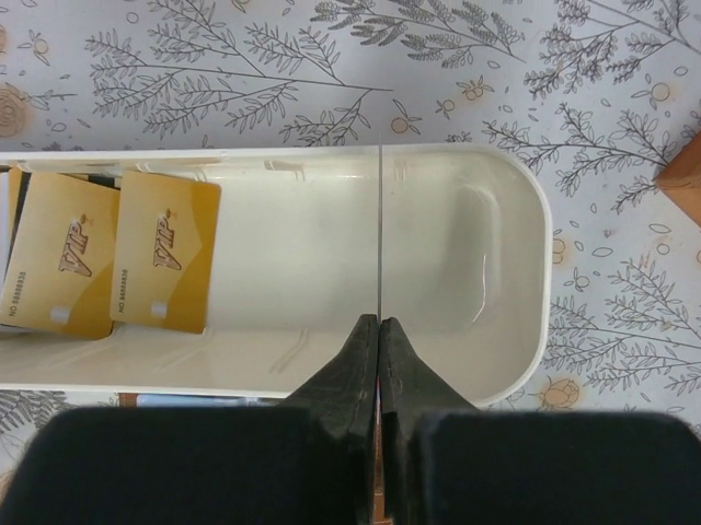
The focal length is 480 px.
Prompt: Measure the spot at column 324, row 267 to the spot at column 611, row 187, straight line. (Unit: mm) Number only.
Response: 159

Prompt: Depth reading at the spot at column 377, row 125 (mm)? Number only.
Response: 252

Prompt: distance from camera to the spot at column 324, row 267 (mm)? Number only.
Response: 264

